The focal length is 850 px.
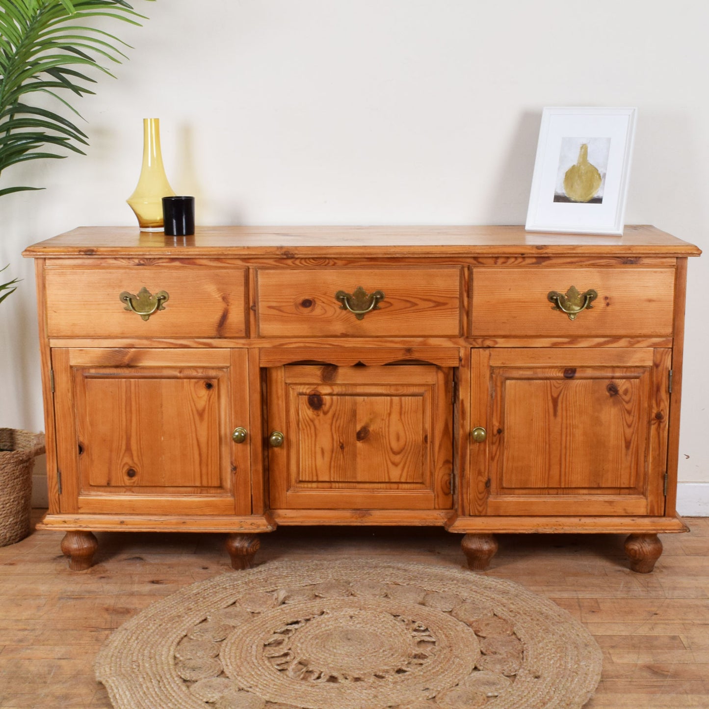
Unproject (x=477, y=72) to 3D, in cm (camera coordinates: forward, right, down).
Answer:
(246, 36, -82)

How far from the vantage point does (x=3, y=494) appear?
2408mm

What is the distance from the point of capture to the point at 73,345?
2.16 meters

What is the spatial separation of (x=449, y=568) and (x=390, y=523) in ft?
0.68

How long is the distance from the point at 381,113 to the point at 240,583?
4.55 ft

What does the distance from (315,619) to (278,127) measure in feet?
4.59

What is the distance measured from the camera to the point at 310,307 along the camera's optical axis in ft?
6.98

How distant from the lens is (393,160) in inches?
99.3

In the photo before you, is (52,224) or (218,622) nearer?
(218,622)

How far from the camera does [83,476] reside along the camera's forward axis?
2225 millimetres

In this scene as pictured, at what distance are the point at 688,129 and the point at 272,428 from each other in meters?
1.48

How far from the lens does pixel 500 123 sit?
249cm

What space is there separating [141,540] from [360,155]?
1.31 metres

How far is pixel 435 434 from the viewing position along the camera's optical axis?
2.22 m

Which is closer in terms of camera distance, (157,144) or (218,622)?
(218,622)

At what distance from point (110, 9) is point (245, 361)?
1152mm

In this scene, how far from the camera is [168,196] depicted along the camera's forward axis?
7.49 feet

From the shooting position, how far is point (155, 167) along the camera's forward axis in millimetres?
2377

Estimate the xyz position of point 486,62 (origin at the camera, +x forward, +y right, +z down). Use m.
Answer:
(2.46, 0.38, -0.84)

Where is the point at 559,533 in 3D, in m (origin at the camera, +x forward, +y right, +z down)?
(2.29, 0.55, 0.48)
